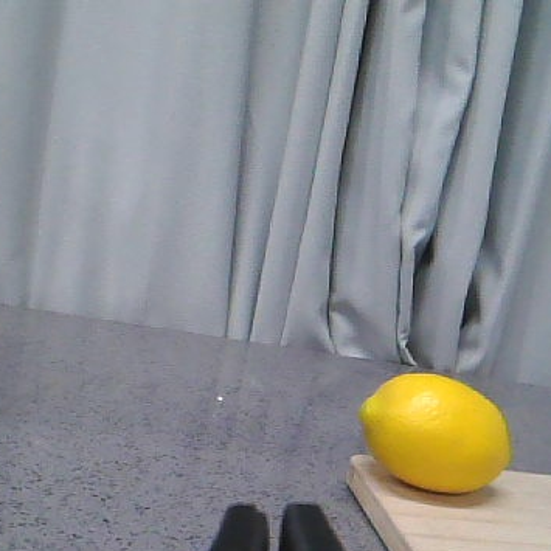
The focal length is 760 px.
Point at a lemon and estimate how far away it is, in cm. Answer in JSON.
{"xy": [438, 435], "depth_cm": 40.4}
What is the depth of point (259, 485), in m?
0.450
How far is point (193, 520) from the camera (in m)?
0.391
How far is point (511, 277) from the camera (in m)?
0.808
